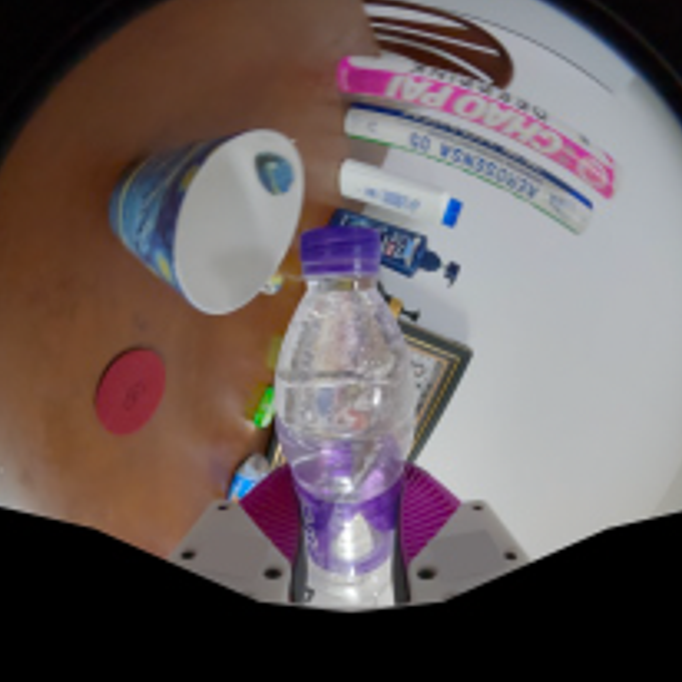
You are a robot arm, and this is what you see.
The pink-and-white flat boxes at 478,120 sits 0.23 metres from the camera.
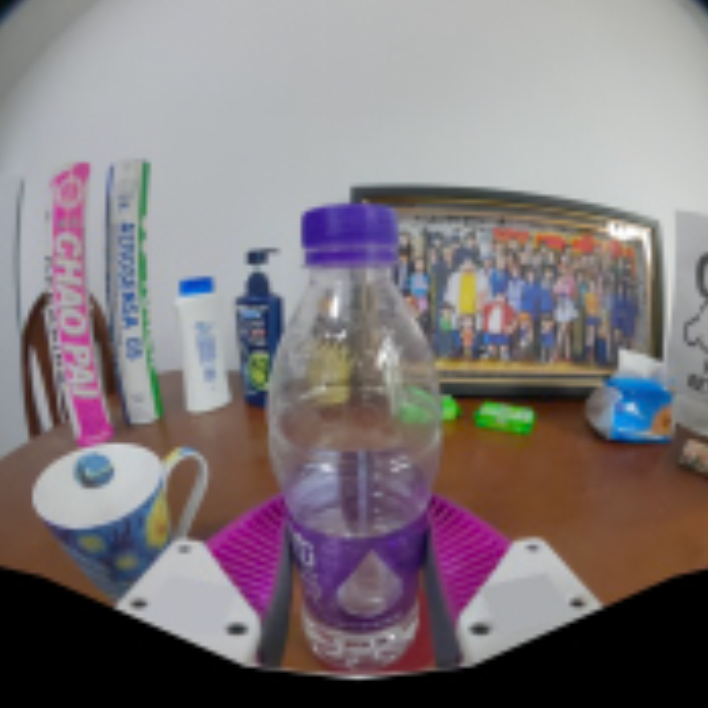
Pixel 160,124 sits 0.60 metres from the camera.
